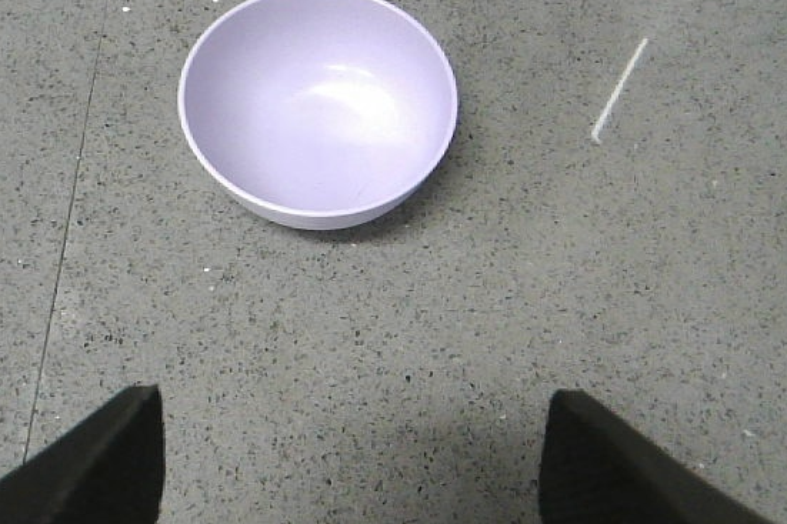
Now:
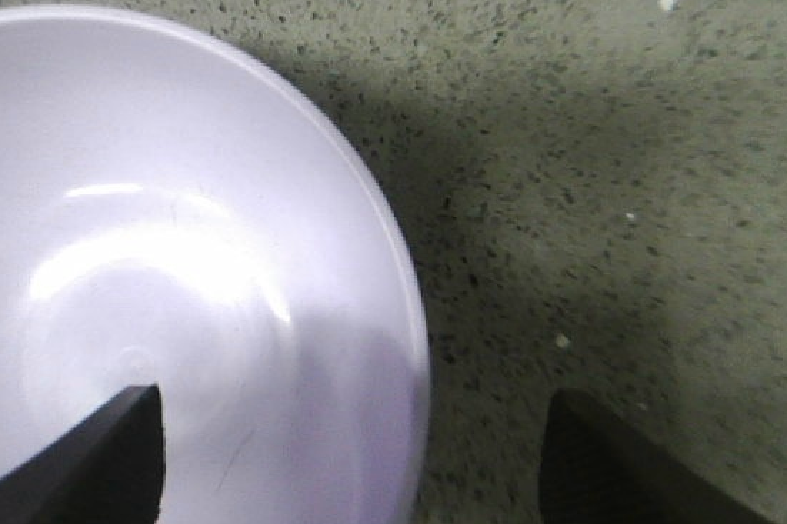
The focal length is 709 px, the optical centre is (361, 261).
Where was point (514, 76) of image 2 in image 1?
[487, 54]
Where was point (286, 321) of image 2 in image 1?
[385, 127]
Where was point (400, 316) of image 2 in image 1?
[442, 87]
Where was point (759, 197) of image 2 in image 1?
[596, 108]
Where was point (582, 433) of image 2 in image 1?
on the gripper
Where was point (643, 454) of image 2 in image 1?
on the gripper
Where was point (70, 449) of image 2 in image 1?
on the gripper
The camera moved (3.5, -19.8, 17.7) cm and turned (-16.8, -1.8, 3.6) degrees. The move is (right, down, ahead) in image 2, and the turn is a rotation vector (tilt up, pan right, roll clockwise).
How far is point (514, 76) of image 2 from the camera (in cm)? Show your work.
In image 1: (487, 54)
Lens distortion: small
Corrected for the turn = (487, 54) rotated by (16.8, 1.8, -3.6) degrees = (508, -213)
Disparity in y = -213 − 76 = -289 px
Pixels from centre = -213 − 261 = -474 px
Depth = (focal length × move down − pixels from centre × move ahead) / disparity = (709 × (-19.8) − (-474) × 17.7) / (-289) = (-14038.2 − (-8389.8)) / (-289) = -5648.4 / (-289) = 19.5 cm
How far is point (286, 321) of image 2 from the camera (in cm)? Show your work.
In image 1: (385, 127)
Lens distortion: small
Corrected for the turn = (385, 127) rotated by (16.8, 1.8, -3.6) degrees = (395, -111)
Disparity in y = -111 − 321 = -432 px
Pixels from centre = -111 − 261 = -372 px
Depth = (focal length × move down − pixels from centre × move ahead) / disparity = (709 × (-19.8) − (-372) × 17.7) / (-432) = (-14038.2 − (-6584.4)) / (-432) = -7453.8 / (-432) = 17.3 cm
